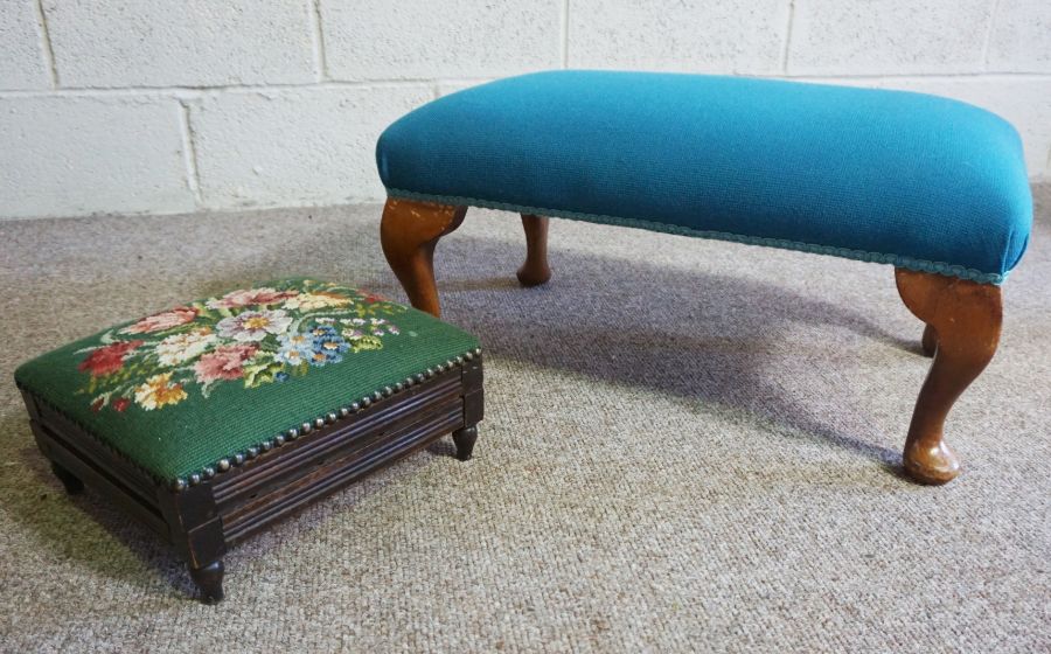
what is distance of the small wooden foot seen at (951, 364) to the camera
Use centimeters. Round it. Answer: 115 cm or so.
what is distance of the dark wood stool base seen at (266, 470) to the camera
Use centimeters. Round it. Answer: 104 cm or so.
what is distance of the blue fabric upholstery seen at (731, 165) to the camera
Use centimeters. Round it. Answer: 116 cm or so.
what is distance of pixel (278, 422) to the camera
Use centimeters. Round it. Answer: 103 cm or so.
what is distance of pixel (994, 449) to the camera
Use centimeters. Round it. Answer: 125 cm or so.
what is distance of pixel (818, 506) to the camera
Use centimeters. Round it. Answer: 116 cm or so.
